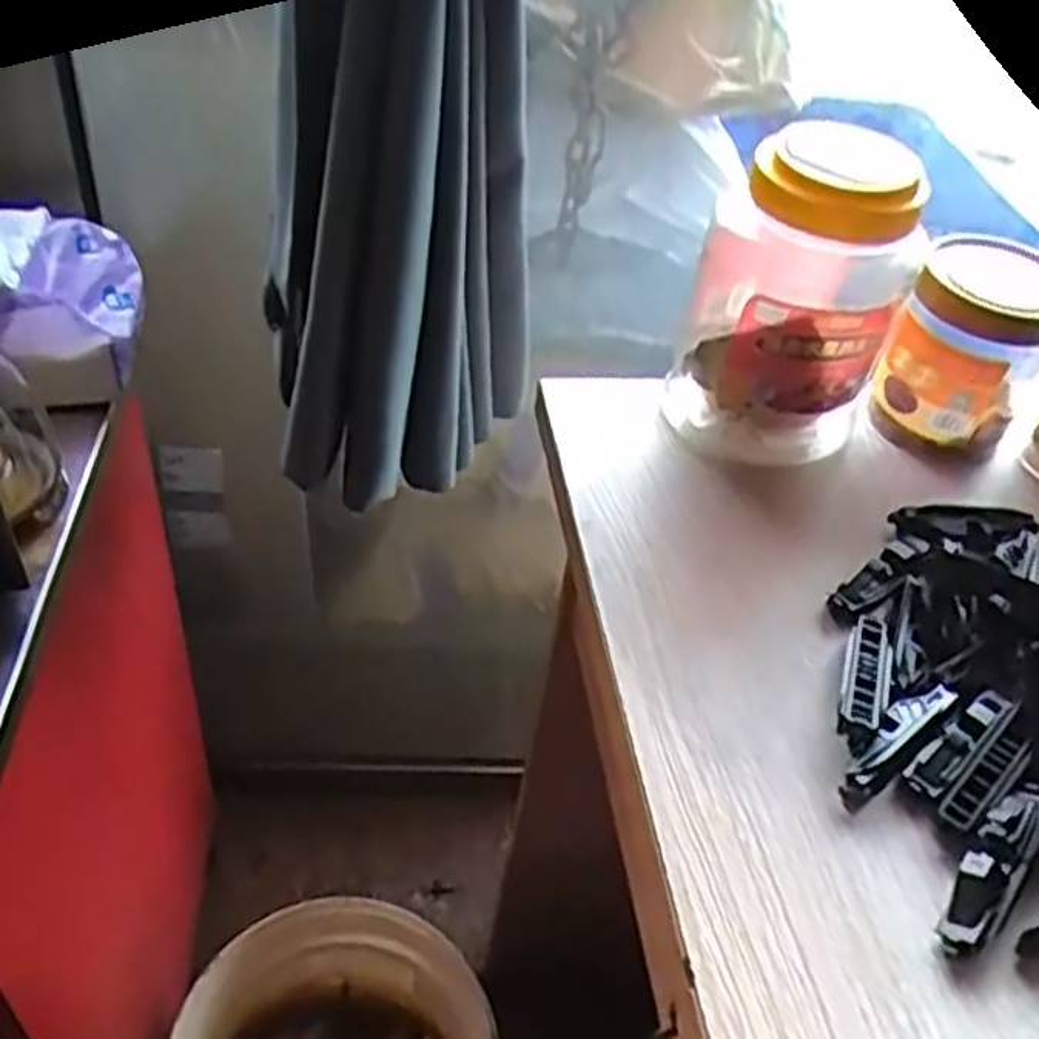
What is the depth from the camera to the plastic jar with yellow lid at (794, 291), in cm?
55.9
